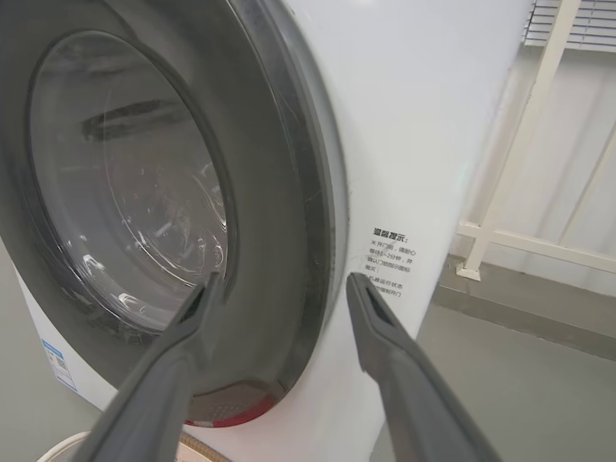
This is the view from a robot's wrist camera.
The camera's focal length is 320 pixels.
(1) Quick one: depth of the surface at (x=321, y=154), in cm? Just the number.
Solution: 17.9
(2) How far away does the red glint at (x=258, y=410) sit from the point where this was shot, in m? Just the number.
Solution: 0.268
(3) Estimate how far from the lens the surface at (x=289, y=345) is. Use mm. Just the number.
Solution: 233
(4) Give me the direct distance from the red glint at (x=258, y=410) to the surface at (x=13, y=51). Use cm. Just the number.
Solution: 40.2
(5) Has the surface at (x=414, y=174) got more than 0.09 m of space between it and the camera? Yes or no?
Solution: Yes
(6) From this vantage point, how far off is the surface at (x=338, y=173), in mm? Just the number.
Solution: 211
